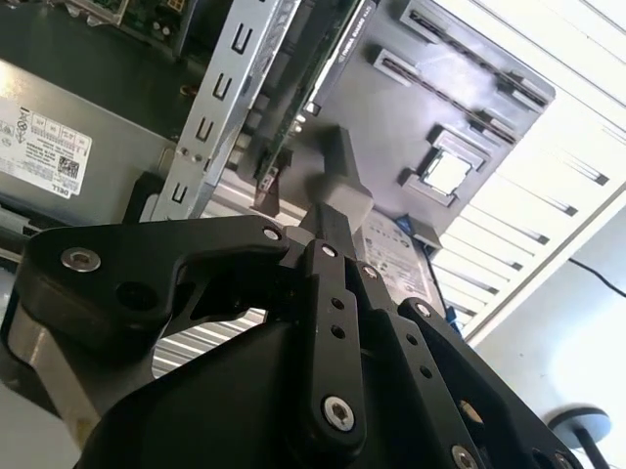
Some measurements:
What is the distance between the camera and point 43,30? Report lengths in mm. 229 millimetres
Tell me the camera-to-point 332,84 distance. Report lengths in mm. 260 millimetres
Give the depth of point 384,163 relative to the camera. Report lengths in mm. 362 millimetres
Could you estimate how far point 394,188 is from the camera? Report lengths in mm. 375 millimetres
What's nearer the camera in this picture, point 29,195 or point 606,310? point 29,195
